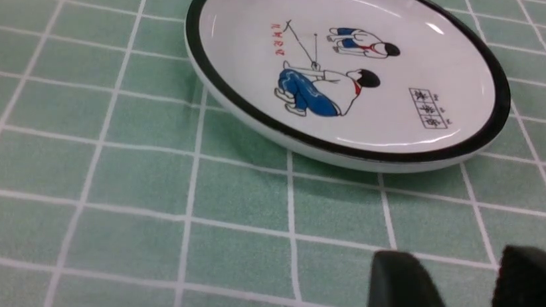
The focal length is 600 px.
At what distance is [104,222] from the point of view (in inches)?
10.26

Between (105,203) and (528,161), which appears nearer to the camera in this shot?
(105,203)

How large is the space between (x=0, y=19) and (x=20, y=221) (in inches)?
5.90

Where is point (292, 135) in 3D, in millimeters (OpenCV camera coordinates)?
(10, -9, 295)

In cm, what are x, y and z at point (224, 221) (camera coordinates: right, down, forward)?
(-2.2, 3.1, 27.6)

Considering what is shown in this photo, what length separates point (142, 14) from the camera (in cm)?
37.6

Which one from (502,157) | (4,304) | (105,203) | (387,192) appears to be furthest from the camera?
(502,157)

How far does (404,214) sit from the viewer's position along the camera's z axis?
0.306 m

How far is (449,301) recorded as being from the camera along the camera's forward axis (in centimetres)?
27.5

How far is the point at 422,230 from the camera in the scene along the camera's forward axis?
0.301 m

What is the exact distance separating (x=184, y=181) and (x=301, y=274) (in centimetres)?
7.0

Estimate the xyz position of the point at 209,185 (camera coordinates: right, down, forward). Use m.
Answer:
(-0.031, 0.015, 0.289)

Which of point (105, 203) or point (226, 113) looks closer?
point (105, 203)

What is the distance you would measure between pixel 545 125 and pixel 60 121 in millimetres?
287

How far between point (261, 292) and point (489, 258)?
0.116 meters

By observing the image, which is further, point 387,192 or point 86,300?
point 387,192

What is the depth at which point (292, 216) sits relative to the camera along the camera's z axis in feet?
0.945

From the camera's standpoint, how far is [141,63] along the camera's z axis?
0.342 m

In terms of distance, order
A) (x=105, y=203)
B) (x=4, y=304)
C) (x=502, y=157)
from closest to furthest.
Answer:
(x=4, y=304)
(x=105, y=203)
(x=502, y=157)

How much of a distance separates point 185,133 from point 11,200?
91 mm

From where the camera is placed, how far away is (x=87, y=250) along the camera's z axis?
24.9cm

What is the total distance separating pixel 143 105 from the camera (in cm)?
31.8

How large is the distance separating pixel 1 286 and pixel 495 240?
0.228 meters
